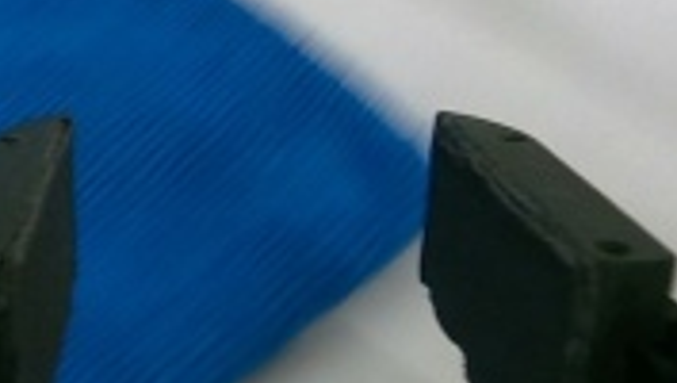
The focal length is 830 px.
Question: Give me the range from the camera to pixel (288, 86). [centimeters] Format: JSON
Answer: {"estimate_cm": 16.9}

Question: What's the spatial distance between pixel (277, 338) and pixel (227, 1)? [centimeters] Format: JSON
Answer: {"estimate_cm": 7.4}

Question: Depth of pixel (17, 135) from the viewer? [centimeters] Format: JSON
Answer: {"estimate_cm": 9.4}

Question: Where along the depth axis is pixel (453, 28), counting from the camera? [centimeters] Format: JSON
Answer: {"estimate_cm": 18.5}

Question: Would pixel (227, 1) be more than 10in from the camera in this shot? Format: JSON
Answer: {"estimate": false}

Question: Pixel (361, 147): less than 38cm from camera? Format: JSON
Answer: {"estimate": true}

